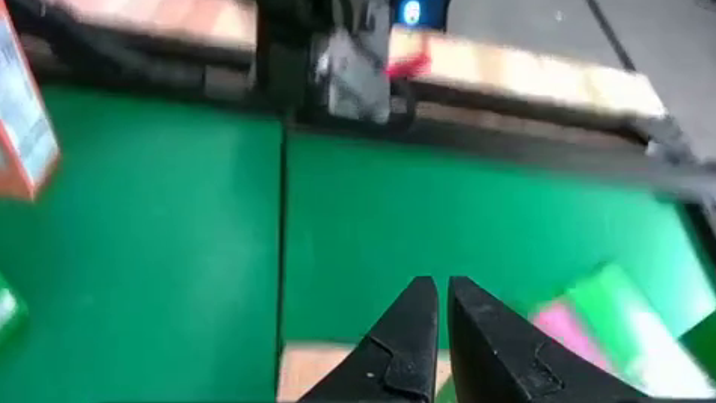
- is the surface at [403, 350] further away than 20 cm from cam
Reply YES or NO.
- NO
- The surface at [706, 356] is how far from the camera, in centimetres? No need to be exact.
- about 14 cm
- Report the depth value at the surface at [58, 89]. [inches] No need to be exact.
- about 15 in
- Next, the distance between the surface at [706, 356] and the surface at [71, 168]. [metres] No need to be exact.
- about 0.37 m
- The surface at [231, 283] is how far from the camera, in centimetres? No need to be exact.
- about 30 cm
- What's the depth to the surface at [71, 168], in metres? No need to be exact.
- about 0.34 m
